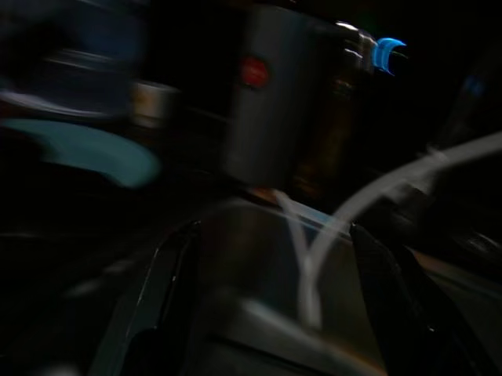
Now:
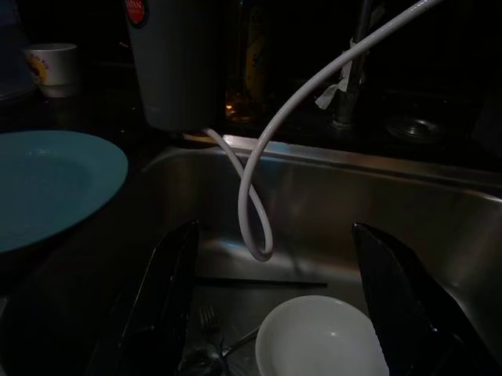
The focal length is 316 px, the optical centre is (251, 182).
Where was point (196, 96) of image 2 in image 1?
[278, 159]
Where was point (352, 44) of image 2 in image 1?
[431, 148]
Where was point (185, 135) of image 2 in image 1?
[251, 190]
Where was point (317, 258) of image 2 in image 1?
[351, 350]
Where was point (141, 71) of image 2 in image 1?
[237, 125]
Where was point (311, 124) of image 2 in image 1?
[375, 212]
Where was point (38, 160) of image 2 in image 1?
[131, 176]
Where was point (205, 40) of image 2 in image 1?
[303, 114]
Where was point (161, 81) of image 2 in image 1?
[253, 138]
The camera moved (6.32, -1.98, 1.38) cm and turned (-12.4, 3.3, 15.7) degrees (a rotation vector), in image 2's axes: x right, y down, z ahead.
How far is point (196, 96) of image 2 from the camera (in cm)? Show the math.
Same point in image 1: (278, 159)
Lens distortion: small
Without the rotation = (278, 159) rotated by (12.4, -3.3, -15.7) degrees = (244, 85)
Disparity in x = 244 − 196 = 48 px
Pixels from centre = 244 − 251 = -7 px
Depth = (focal length × move right − pixels from centre × move ahead) ÷ disparity = (316 × 6.32 − (-7) × 1.38) ÷ 48 = (1997.12 − (-9.66)) ÷ 48 = 2006.78 ÷ 48 = 41.8 cm
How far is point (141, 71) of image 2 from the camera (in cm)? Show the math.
Same point in image 1: (237, 125)
Lens distortion: small
Without the rotation = (237, 125) rotated by (12.4, -3.3, -15.7) degrees = (192, 60)
Disparity in x = 192 − 141 = 51 px
Pixels from centre = 192 − 251 = -59 px
Depth = (focal length × move right − pixels from centre × move ahead) ÷ disparity = (316 × 6.32 − (-59) × 1.38) ÷ 51 = (1997.12 − (-81.42)) ÷ 51 = 2078.54 ÷ 51 = 40.8 cm
